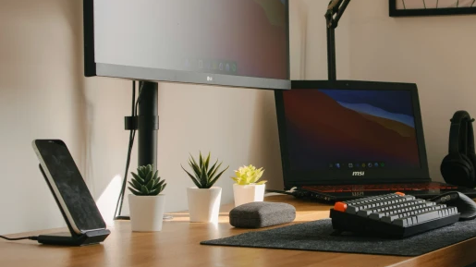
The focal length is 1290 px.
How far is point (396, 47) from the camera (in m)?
3.426
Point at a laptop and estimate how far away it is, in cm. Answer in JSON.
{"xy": [355, 141], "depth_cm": 304.2}
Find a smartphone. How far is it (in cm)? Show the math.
Position in the image: (68, 186)
Edges: (43, 139), (92, 230)
Span in the image = sqrt((92 - 43)**2 + (230 - 139)**2) = 103 px
Actual span ~ 16.6 cm
Distance = focal length * actual span / span in the image = 1290 * 16.6 / 103 = 207.9 cm
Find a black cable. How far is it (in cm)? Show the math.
Position in the image: (129, 150)
Edges: (118, 218), (135, 83)
Span in the image = sqrt((135 - 118)**2 + (218 - 83)**2) = 136 px
Actual span ~ 26.3 cm
Distance = focal length * actual span / span in the image = 1290 * 26.3 / 136 = 249.5 cm
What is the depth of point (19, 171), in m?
2.233
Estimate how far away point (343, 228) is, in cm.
211.7
